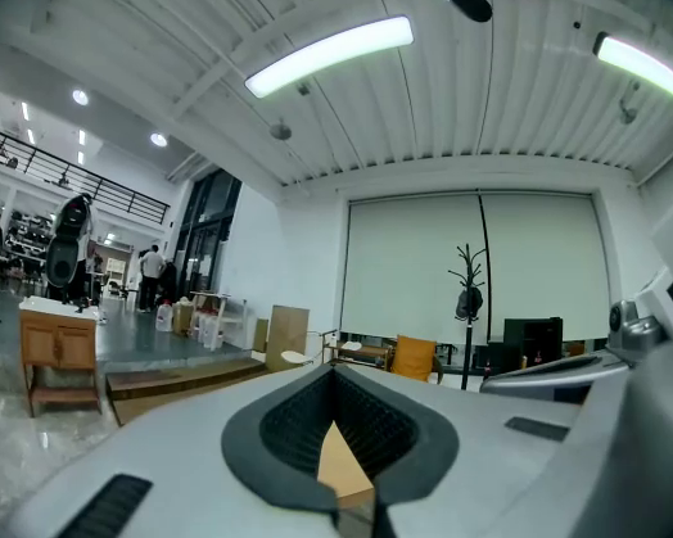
How far does the camera sit from point (487, 306)?
A. 0.87 metres
B. 0.41 metres
C. 1.84 metres
D. 3.91 metres
Answer: C
Find the distance between point (190, 216) and the camera.
A. 4.53 metres
B. 6.38 metres
Answer: A
Is the camera closer to point (176, 127) than to point (284, 366)?
A. Yes
B. No
Answer: A
Which one's nearer, point (165, 172) or point (369, 324)?
A. point (369, 324)
B. point (165, 172)
Answer: A
